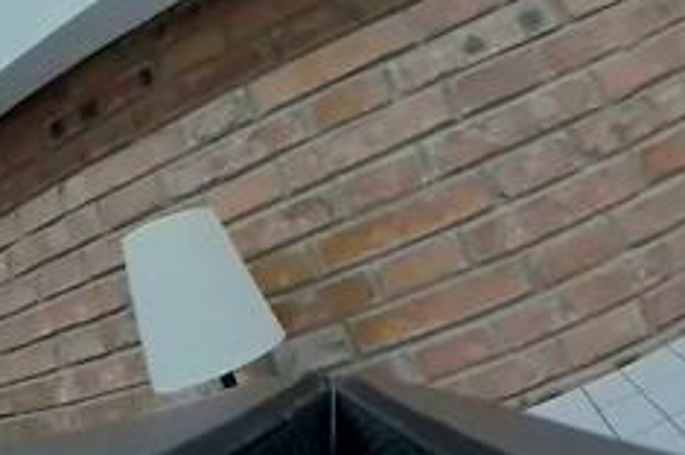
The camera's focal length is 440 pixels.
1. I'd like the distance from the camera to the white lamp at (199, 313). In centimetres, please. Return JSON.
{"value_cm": 43.1}
